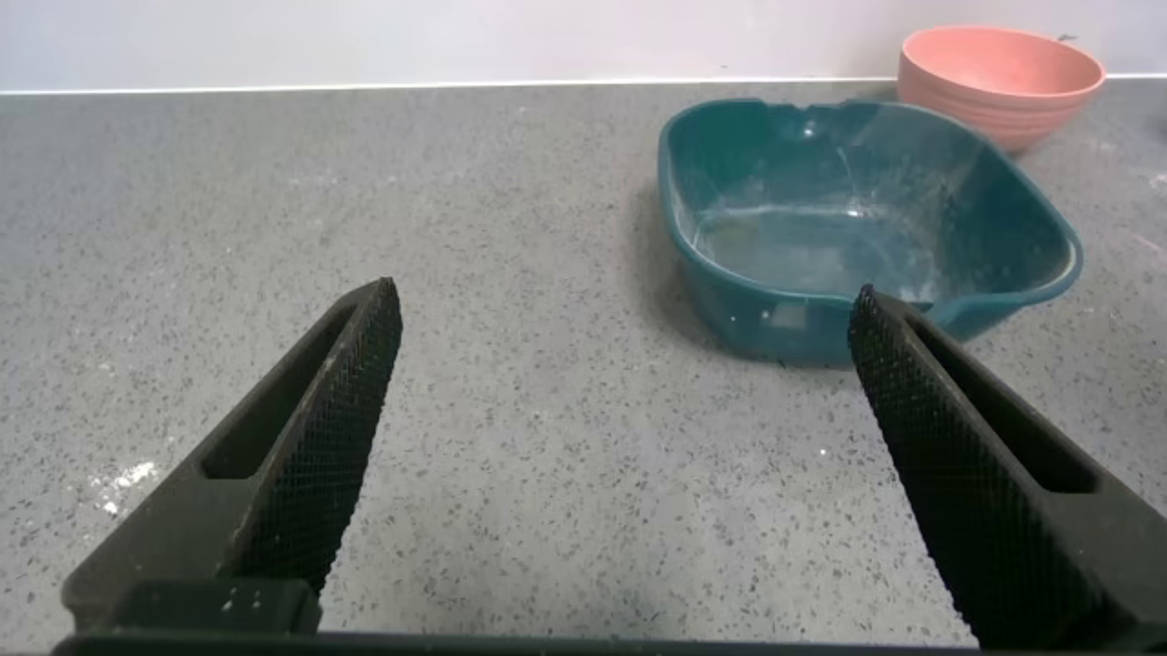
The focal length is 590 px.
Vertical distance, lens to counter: 265 mm
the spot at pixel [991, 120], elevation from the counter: 39 mm
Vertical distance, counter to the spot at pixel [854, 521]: 0 mm
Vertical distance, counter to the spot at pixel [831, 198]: 15 mm
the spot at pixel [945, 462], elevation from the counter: 184 mm
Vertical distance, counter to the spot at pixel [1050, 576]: 193 mm
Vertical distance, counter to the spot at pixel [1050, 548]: 195 mm
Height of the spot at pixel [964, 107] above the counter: 48 mm
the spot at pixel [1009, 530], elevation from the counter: 190 mm
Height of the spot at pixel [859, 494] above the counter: 0 mm
